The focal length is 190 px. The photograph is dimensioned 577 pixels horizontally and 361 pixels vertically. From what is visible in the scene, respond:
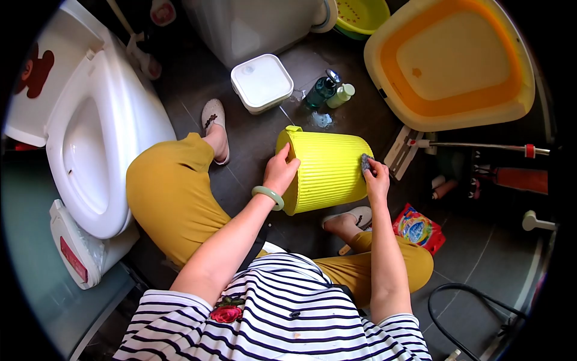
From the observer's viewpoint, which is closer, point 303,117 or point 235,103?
point 235,103

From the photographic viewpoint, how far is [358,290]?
1.242ft

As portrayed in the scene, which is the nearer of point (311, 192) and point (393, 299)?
point (393, 299)

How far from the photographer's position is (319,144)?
472mm

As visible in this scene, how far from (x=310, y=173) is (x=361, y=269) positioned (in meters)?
0.284

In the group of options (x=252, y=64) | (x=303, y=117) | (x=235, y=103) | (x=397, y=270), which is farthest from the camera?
(x=303, y=117)

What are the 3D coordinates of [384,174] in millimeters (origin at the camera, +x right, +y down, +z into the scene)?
(277, -12, 436)

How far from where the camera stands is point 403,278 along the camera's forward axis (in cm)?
28.5

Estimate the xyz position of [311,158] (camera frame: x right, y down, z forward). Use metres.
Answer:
(0.074, -0.052, 0.449)

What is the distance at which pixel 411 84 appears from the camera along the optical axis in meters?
0.639

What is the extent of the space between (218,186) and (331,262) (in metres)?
0.453

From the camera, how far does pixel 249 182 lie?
687 millimetres

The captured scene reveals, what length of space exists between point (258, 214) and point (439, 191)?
41.48 inches

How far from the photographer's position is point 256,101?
53.0 centimetres

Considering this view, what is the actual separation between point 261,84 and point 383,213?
1.665 feet

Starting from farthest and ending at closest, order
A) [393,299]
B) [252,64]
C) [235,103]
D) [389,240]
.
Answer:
[235,103] > [252,64] > [389,240] > [393,299]

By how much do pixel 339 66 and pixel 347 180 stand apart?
56.0cm

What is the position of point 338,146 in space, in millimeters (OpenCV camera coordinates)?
(157, -89, 482)

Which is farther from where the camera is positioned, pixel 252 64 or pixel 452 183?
pixel 452 183

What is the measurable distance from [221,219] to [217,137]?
0.972ft

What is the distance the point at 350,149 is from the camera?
0.484m

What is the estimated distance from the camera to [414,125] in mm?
669

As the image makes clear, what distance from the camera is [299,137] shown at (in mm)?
476
